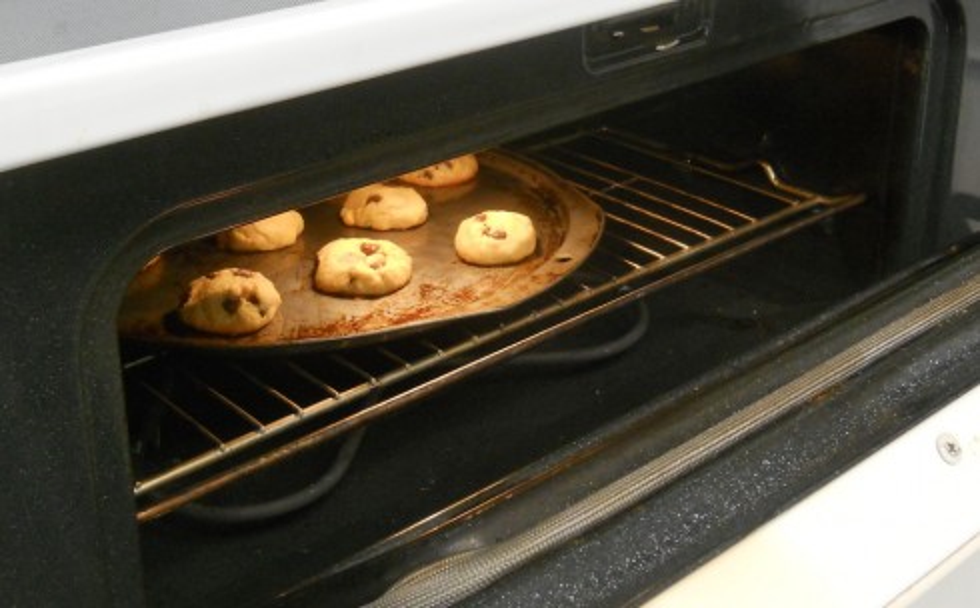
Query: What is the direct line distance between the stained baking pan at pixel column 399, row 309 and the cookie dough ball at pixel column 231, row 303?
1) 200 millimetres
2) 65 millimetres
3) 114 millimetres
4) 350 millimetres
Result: 3
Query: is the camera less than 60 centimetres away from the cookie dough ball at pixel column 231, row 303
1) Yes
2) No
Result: 2
